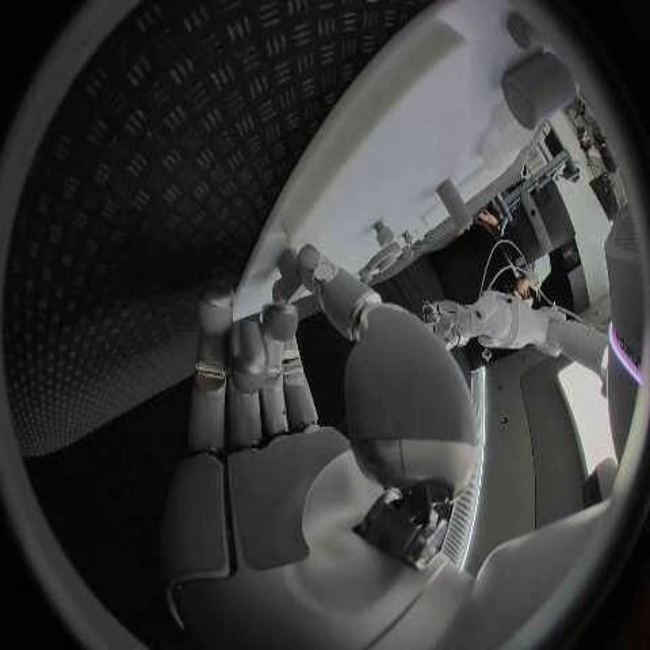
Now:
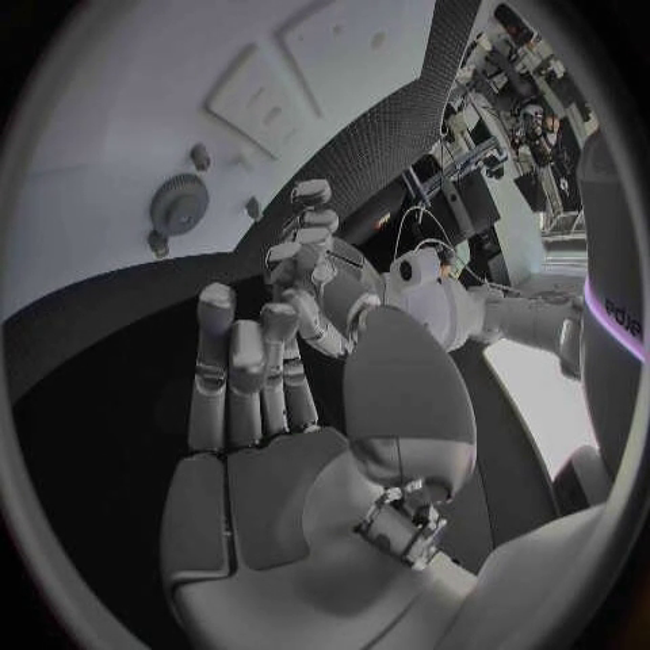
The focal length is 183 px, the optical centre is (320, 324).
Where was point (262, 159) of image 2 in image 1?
[423, 227]
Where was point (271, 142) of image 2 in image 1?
[432, 222]
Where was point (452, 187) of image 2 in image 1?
[531, 201]
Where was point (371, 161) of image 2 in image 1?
[471, 206]
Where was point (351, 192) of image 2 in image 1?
[452, 224]
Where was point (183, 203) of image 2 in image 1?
[393, 258]
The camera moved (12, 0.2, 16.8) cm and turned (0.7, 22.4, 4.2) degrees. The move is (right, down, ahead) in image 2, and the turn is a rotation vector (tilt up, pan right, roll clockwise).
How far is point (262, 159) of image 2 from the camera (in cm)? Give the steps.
In image 1: (423, 227)
Lens distortion: too large to triangulate
Depth by eye ≈ 16.8 cm
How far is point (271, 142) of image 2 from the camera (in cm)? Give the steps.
In image 1: (432, 222)
Lens distortion: too large to triangulate
Depth by eye ≈ 15.1 cm
